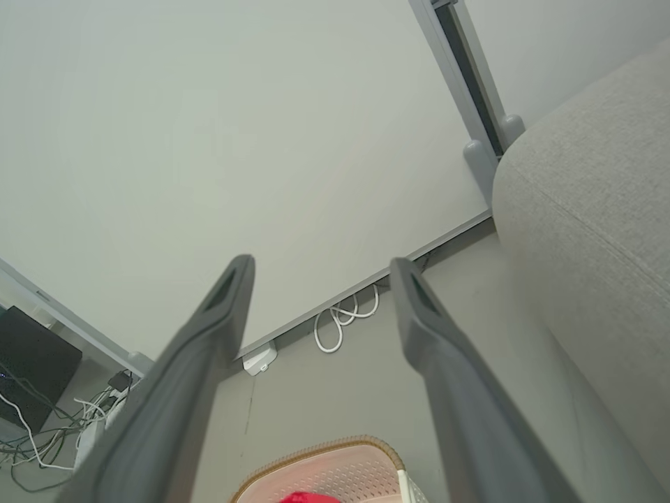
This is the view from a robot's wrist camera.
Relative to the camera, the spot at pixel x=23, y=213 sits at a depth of 648 millimeters.
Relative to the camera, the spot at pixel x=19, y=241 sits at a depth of 680 millimeters.
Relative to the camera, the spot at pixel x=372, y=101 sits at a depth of 604 millimeters.
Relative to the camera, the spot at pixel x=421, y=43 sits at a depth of 563 millimeters.
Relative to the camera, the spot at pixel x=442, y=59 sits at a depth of 580 millimeters.
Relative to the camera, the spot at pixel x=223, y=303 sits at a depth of 83 millimeters.
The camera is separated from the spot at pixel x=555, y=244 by 303 millimeters.
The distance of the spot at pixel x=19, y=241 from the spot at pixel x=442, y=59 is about 909 millimeters.
